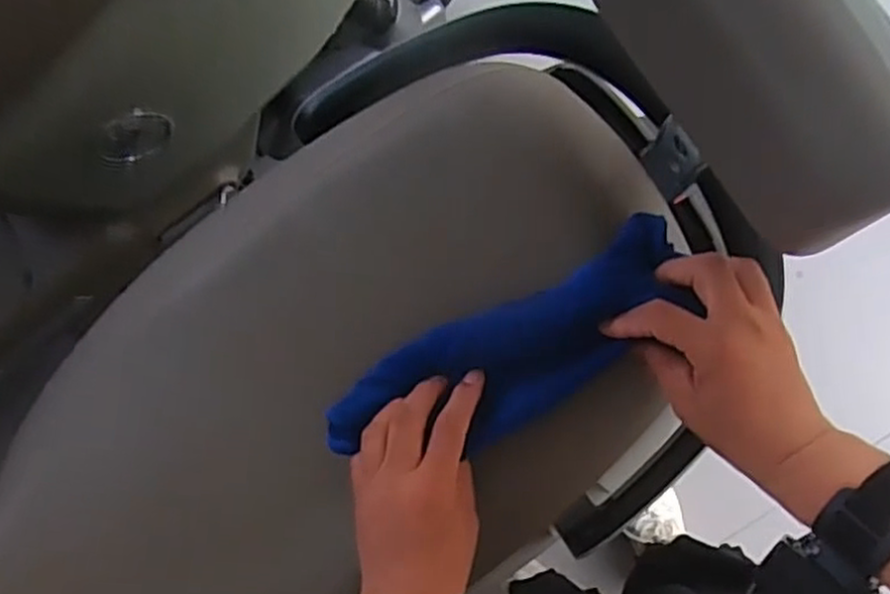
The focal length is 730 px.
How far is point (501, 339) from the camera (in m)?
0.442
